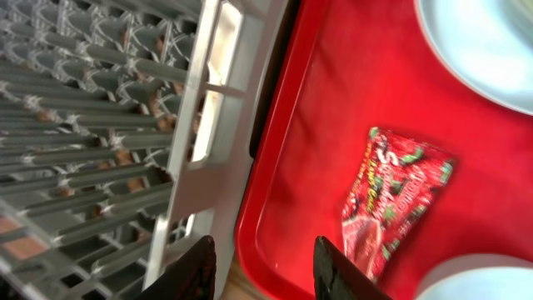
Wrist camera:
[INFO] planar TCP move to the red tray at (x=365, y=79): Right by 74 millimetres; up by 35 millimetres
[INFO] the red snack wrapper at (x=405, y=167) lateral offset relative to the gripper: Right by 99 millimetres
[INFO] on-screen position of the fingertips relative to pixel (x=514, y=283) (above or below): Above
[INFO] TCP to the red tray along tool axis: 132 millimetres
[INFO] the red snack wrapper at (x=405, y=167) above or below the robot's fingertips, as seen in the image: Above
